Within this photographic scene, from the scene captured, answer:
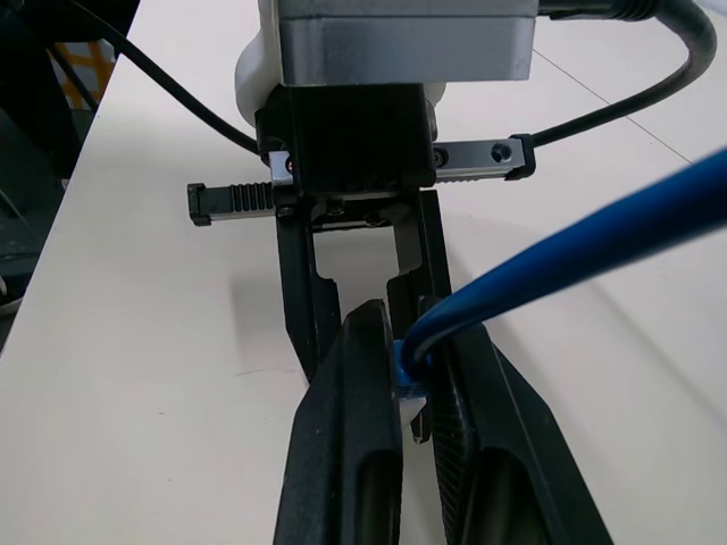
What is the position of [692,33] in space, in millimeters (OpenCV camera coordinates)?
(66, -47, 87)

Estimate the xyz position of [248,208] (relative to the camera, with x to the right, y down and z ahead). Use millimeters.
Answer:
(-32, -19, 130)

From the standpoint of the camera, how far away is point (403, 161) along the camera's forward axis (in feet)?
0.38

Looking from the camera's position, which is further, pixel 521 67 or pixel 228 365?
pixel 228 365

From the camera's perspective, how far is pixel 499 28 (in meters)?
0.07

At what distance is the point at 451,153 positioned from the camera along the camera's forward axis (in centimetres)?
13.4

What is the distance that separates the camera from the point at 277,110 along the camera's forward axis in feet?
0.39

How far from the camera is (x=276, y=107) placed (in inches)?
4.65

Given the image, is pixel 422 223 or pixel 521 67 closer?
pixel 521 67

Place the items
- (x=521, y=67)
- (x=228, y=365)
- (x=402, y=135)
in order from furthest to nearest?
(x=228, y=365) > (x=402, y=135) > (x=521, y=67)

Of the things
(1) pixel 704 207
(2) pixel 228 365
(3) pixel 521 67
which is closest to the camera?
(1) pixel 704 207

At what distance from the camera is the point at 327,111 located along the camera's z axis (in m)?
0.11

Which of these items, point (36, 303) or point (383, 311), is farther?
point (36, 303)

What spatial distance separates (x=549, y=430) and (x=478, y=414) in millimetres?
11

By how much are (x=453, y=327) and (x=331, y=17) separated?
5.3cm

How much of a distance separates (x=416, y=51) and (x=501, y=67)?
16mm

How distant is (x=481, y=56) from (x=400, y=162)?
0.135 ft

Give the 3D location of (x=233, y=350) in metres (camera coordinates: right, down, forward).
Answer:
(-0.048, 0.030, 0.172)

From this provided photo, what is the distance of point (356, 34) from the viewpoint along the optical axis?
2.86 inches

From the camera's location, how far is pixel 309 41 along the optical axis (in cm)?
7.3

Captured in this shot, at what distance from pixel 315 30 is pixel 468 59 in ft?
0.09

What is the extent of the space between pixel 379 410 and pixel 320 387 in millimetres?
11

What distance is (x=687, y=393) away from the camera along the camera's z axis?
184 mm
